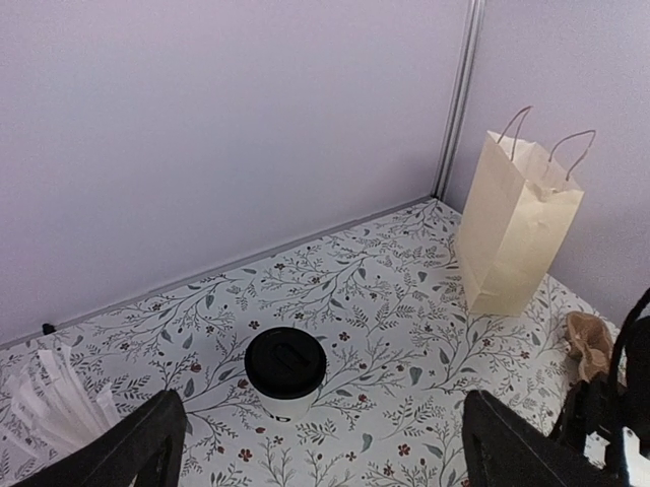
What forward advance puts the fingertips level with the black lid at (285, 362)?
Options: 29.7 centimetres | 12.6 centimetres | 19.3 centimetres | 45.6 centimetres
19.3 centimetres
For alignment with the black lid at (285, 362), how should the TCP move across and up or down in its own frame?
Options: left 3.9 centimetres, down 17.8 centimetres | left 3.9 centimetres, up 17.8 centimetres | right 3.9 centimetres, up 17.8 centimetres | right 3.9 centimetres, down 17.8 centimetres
left 3.9 centimetres, down 17.8 centimetres
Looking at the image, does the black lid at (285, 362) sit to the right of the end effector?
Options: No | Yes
No
